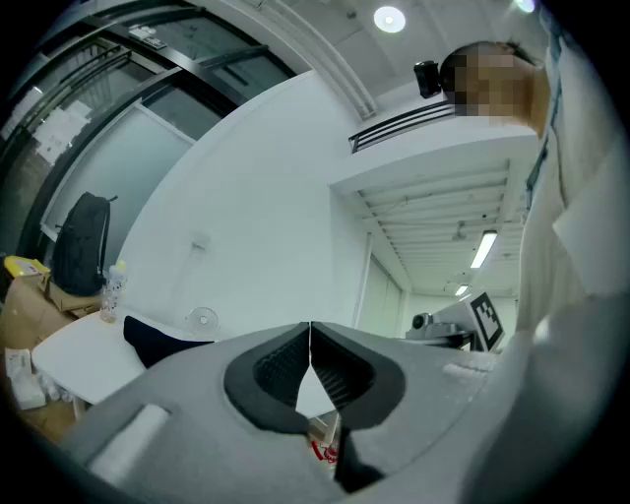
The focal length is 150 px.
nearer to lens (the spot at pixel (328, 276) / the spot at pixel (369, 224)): The spot at pixel (328, 276).
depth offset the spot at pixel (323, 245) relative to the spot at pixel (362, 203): -0.55 m.
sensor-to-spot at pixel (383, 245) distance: 2.79 m.
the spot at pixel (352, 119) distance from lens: 2.62 m.
